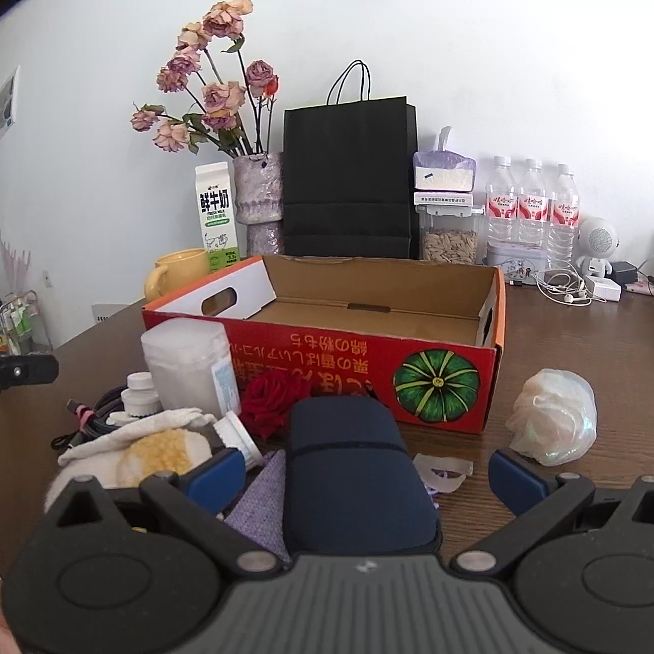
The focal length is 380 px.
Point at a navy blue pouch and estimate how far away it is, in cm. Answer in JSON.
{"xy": [354, 498], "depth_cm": 16.7}
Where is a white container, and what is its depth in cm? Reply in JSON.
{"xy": [186, 352], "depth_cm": 22.0}
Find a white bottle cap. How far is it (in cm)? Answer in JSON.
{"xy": [229, 427], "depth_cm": 21.8}
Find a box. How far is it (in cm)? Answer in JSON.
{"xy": [432, 325], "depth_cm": 43.7}
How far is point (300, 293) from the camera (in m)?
0.515
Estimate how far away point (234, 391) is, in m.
0.260
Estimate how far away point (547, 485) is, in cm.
8.8
